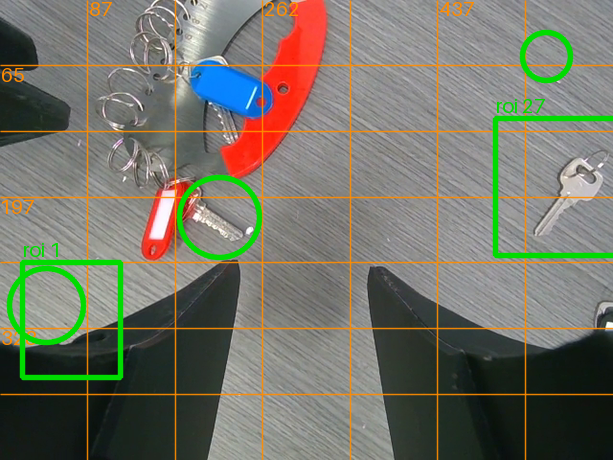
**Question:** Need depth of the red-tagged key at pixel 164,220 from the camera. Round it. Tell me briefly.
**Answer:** That's 21 cm.

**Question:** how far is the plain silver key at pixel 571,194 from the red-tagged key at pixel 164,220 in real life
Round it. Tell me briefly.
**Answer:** roughly 24 cm

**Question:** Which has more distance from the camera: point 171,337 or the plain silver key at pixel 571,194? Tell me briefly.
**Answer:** Looks like the plain silver key at pixel 571,194.

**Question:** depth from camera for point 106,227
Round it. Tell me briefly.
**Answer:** Estimated at 22 cm.

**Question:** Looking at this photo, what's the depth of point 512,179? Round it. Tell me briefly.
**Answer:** About 22 cm from the camera.

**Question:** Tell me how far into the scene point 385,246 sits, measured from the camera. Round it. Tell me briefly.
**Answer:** Approximately 22 cm.

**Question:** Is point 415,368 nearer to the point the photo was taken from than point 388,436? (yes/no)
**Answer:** yes

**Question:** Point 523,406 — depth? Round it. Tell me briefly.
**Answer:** Its depth is about 5 cm.

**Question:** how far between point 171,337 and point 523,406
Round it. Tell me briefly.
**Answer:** It comes to 7 cm.

